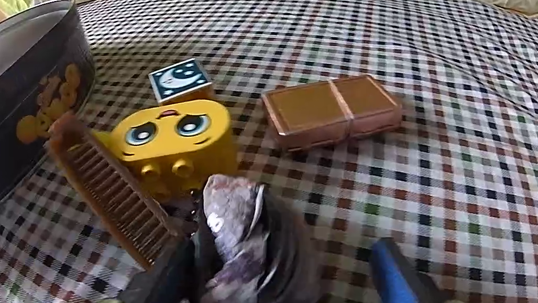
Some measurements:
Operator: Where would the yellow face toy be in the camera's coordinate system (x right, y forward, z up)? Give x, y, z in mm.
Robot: [-49, 140, 4]
